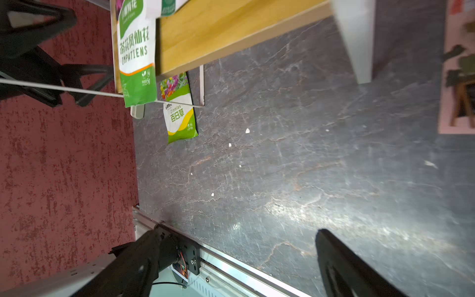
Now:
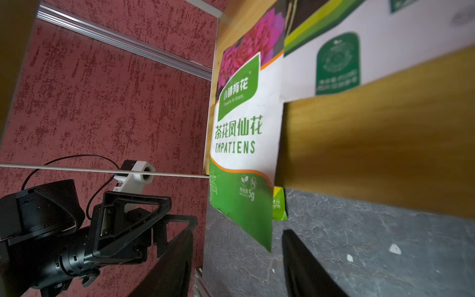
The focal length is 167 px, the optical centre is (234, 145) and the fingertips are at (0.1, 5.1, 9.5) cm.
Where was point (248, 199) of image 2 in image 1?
[147, 85]
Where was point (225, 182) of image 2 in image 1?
[133, 82]
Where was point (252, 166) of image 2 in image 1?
[147, 62]
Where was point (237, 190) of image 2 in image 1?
[141, 84]
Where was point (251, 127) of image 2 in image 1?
[143, 36]
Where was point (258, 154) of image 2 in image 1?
[149, 53]
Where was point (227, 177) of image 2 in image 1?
[134, 78]
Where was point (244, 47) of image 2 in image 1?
out of view
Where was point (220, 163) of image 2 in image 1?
[127, 71]
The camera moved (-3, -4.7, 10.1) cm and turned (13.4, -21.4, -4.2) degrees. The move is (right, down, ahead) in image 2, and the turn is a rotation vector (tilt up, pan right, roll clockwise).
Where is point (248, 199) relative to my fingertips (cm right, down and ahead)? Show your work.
Same point in image 1: (147, 85)
Lens distortion: small, but non-square pixels can throw off triangulation
Estimated depth ≈ 10.5 cm
Right of the camera ≈ 0.9 cm
Down from the camera ≈ 3.2 cm
From the fingertips = (right, down, depth) − fingertips = (0.9, 3.2, 10.5) − (0.1, 5.1, 9.5) = (0.8, -1.9, 1.0) cm
Between the fingers? no
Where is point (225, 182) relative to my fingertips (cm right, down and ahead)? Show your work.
Same point in image 1: (133, 82)
Lens distortion: small, but non-square pixels can throw off triangulation
Estimated depth ≈ 13.2 cm
Right of the camera ≈ -0.7 cm
Down from the camera ≈ 2.7 cm
From the fingertips = (right, down, depth) − fingertips = (-0.7, 2.7, 13.2) − (0.1, 5.1, 9.5) = (-0.8, -2.4, 3.7) cm
Between the fingers? no
